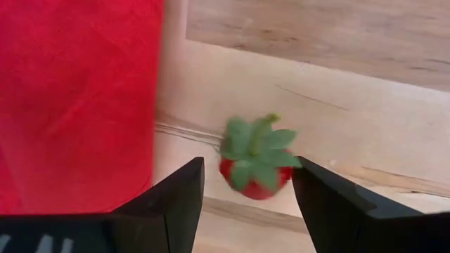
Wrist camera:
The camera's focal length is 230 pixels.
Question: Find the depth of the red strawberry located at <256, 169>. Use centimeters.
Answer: around 10.5 centimeters

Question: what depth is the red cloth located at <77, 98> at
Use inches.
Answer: around 3.4 inches

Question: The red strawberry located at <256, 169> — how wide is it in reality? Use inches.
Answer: around 1.4 inches

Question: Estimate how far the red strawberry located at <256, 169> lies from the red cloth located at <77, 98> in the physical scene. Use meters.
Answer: around 0.079 meters

